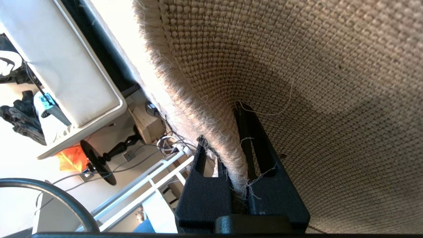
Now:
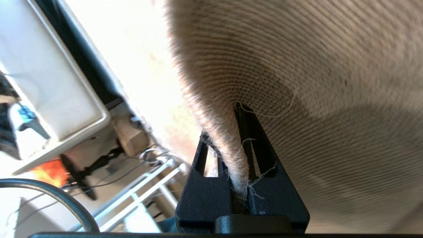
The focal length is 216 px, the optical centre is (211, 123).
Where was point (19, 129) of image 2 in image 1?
[42, 115]
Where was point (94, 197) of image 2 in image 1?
[113, 183]
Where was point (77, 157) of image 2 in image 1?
[97, 143]
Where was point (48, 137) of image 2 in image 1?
[69, 124]
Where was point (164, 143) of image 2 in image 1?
[179, 131]
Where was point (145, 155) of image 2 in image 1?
[161, 142]
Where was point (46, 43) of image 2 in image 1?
[64, 30]
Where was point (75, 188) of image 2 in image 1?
[95, 173]
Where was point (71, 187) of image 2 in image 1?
[92, 172]
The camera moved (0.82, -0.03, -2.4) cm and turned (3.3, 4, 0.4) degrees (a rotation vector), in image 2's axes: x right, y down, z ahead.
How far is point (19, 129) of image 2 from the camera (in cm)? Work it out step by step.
Same point in image 1: (42, 115)
Lens distortion: small
With the camera's turn undone = (42, 115) rotated by (-3.3, -4, -0.4) degrees = (16, 129)
Disparity in x = 16 - 19 = -3 px, too small to triangulate
Depth ≈ 124.3 cm
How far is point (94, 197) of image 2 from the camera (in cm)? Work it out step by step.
Same point in image 1: (113, 183)
Lens distortion: small
With the camera's turn undone = (113, 183) rotated by (-3.3, -4, -0.4) degrees = (93, 200)
Disparity in y = 200 - 197 = 3 px, too small to triangulate
Depth ≈ 168.6 cm
